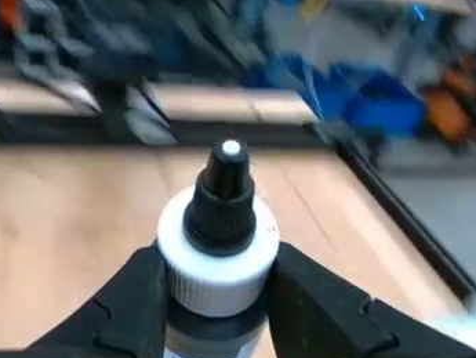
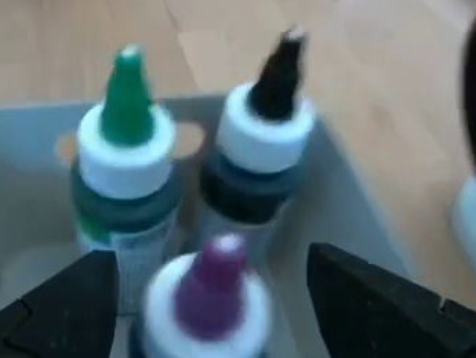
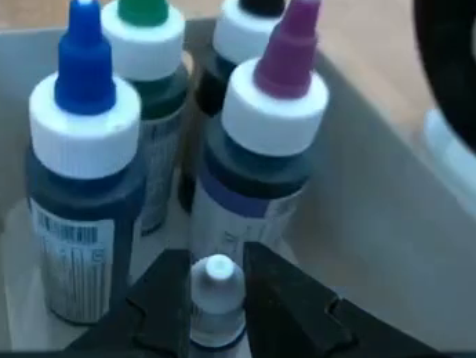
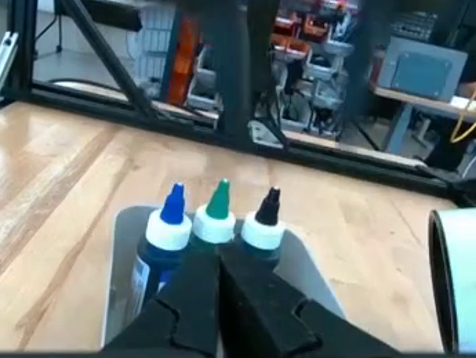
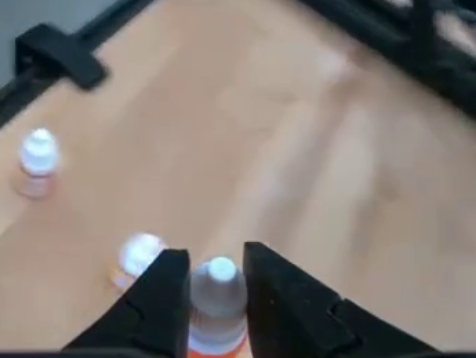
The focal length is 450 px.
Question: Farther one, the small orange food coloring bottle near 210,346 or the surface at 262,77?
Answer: The surface at 262,77.

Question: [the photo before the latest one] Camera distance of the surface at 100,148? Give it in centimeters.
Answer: 60.2 centimetres.

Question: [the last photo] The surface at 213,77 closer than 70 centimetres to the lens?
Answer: Yes.

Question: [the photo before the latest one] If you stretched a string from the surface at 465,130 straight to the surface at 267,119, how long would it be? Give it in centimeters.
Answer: 192.0 centimetres.

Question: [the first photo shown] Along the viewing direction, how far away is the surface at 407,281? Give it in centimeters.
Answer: 55.2 centimetres.

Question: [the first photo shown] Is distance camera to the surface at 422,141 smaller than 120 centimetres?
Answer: No.

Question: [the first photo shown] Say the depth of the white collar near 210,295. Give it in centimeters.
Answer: 9.2 centimetres.

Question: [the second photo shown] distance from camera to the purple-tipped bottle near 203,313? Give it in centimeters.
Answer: 8.8 centimetres.

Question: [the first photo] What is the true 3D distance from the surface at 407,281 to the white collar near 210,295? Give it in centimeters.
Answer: 51.1 centimetres.

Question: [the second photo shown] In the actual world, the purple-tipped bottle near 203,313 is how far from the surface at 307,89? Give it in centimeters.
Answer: 25.1 centimetres.

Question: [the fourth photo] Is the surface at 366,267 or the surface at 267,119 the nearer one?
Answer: The surface at 366,267.

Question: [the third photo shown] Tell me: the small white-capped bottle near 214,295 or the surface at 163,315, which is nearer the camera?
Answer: The surface at 163,315.

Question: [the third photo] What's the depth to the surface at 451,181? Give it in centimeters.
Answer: 26.3 centimetres.

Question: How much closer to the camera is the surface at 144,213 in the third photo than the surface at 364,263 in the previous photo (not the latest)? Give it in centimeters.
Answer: 32.5 centimetres.

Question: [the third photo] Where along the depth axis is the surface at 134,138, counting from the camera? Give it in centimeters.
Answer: 10.8 centimetres.

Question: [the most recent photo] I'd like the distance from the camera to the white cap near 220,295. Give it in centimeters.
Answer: 9.9 centimetres.

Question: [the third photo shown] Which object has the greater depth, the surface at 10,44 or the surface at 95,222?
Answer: The surface at 10,44.

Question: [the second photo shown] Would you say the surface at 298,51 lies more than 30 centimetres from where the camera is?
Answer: No.

